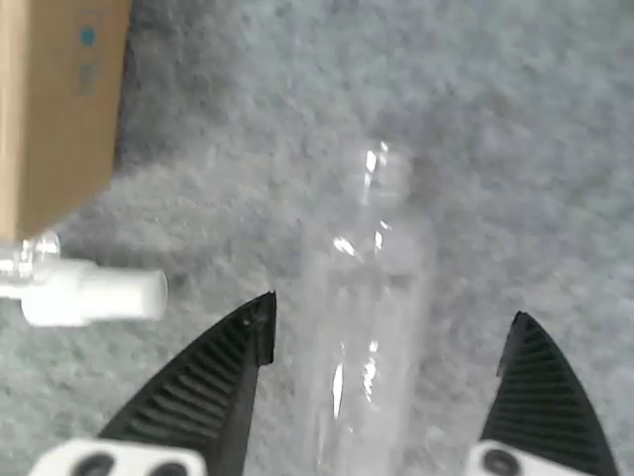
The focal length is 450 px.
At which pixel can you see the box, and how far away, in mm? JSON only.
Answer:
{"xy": [59, 110], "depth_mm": 112}

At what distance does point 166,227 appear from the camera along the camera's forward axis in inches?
6.48

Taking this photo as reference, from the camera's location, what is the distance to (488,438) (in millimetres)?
82

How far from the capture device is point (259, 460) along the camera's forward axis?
208 mm

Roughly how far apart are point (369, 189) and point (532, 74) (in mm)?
64

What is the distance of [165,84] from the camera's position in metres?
0.146

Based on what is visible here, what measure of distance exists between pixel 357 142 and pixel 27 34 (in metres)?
0.097

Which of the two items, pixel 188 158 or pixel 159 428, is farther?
pixel 188 158

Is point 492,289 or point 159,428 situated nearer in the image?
point 159,428

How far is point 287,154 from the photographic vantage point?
0.156 meters

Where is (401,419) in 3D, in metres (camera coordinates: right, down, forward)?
(0.039, 0.082, 0.201)

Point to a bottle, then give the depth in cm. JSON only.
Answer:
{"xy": [364, 298], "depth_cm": 17.8}

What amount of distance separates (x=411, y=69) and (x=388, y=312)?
92 mm

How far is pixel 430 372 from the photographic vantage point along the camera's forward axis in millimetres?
192

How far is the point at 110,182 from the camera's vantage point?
0.156 m

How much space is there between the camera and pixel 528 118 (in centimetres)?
15.4

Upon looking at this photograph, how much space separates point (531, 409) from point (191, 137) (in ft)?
0.412

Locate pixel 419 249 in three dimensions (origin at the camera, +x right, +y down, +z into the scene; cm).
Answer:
(4.0, 0.5, 17.1)
